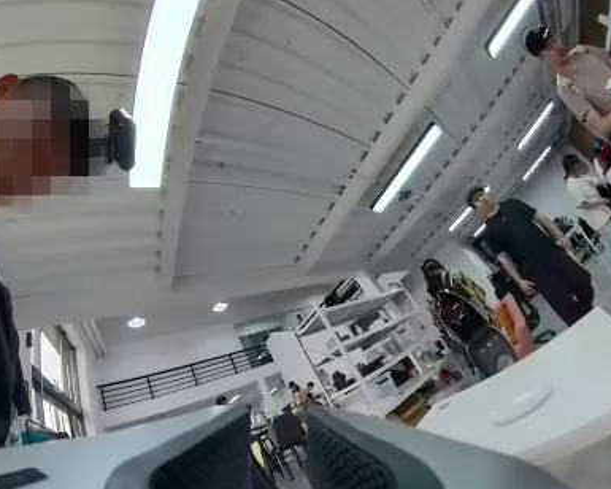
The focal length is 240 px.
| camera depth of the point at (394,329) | 3.4 m |
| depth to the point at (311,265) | 3.8 m |
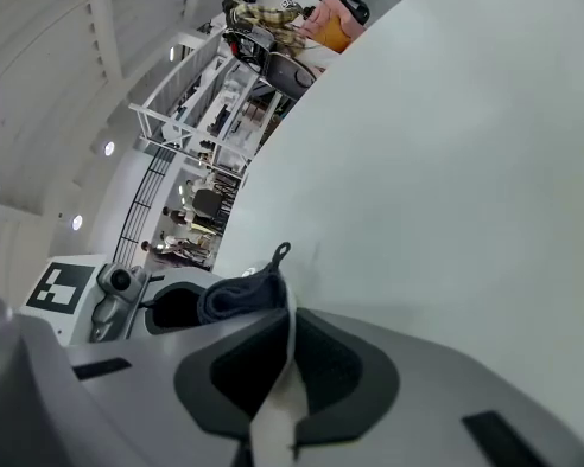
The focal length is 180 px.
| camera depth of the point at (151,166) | 6.3 m |
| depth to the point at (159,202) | 6.6 m |
